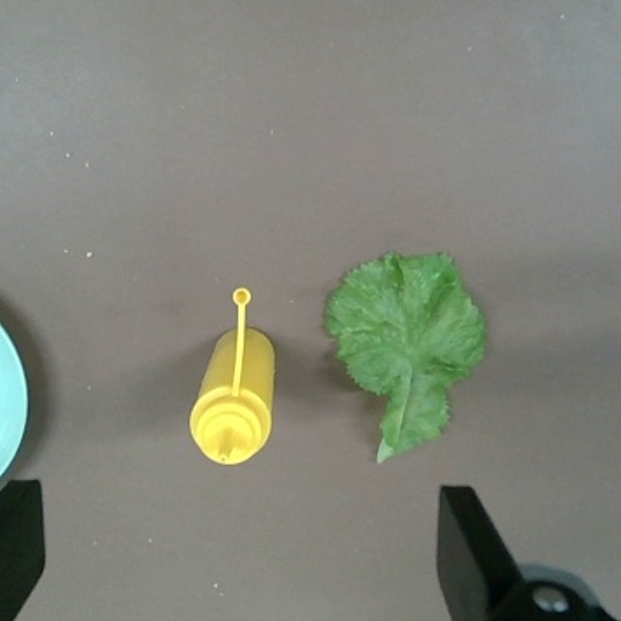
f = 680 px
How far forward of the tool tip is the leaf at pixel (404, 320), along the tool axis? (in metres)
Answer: 0.355 metres
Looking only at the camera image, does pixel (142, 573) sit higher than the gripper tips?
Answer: no
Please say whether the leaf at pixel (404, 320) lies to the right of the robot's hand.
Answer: yes
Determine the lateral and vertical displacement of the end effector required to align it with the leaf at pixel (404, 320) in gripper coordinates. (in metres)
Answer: 0.102 metres right, 0.034 metres down
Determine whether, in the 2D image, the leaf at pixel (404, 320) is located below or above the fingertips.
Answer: above
